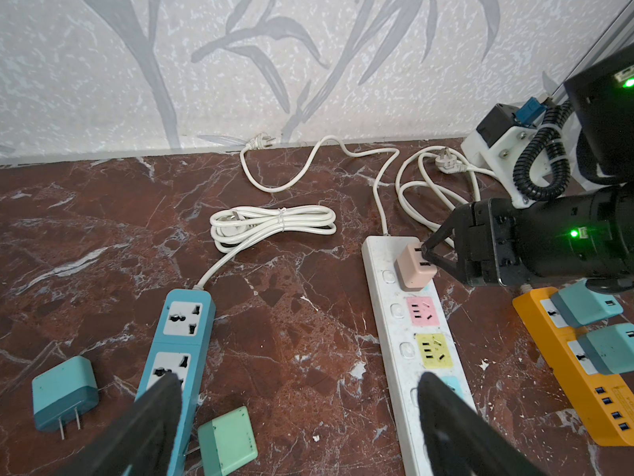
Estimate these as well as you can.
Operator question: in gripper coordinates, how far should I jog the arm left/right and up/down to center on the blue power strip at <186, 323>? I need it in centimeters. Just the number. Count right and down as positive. (-11.9, 11.7)
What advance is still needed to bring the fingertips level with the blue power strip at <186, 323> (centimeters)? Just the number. 15.6
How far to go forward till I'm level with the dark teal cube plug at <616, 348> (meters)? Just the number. 0.139
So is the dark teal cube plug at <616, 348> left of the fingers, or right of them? right
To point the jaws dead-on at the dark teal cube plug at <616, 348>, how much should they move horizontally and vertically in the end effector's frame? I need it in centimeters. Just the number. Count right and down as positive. (34.1, 13.9)
